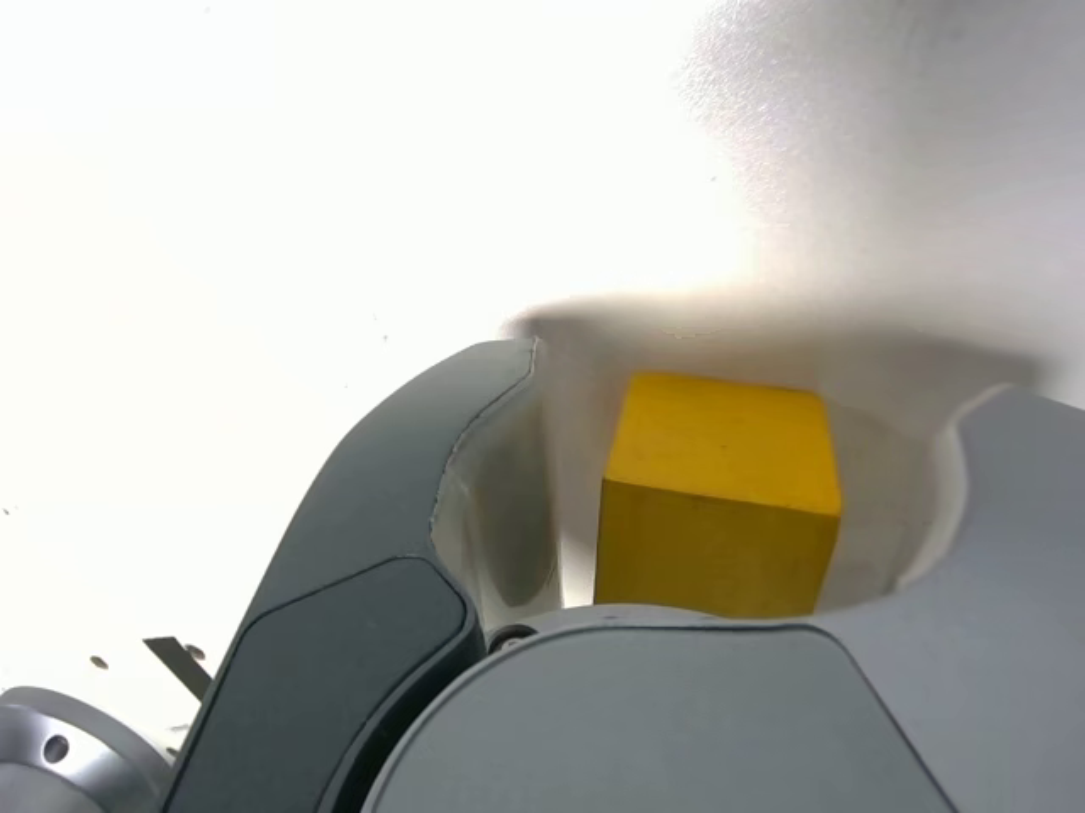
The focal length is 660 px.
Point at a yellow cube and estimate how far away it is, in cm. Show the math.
Position in the image: (721, 492)
Edges: (604, 485), (840, 511)
Size in the image = √((840 − 604)² + (511 − 485)²) = 237 px
Actual size ≈ 3.9 cm
Distance from the camera = focal length × actual size / size in the image = 660 × 3.9 / 237 = 10.9 cm
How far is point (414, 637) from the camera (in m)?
0.067
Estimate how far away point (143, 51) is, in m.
0.137
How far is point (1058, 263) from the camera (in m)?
0.115
